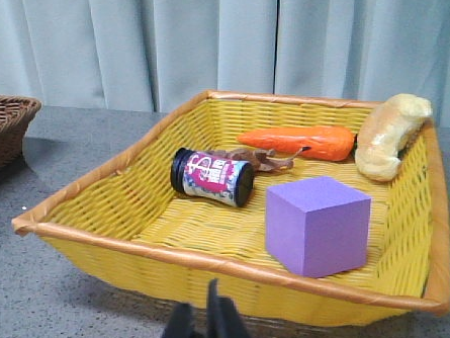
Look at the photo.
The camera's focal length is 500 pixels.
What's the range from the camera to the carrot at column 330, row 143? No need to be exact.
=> Maybe 59 centimetres.
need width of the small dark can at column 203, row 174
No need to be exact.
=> Just about 4 centimetres.
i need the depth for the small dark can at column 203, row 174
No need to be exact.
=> Estimated at 51 centimetres.
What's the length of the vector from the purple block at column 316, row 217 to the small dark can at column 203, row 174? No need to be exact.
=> 16 centimetres or so.
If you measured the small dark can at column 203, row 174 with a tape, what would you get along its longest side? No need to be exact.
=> I'd guess 9 centimetres.
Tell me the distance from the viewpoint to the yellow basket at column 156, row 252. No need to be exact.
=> 32 centimetres, roughly.
